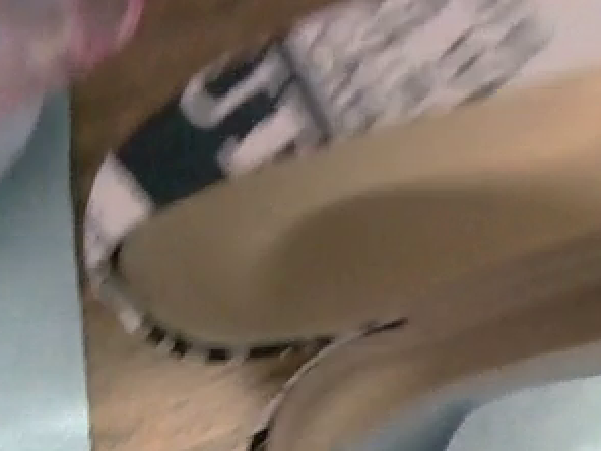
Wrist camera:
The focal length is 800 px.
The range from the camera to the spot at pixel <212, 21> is 114mm.
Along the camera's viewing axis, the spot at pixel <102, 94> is 115mm out.
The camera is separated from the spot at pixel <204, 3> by 113mm.
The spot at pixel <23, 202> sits 118mm from the camera.
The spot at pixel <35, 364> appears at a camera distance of 123mm.
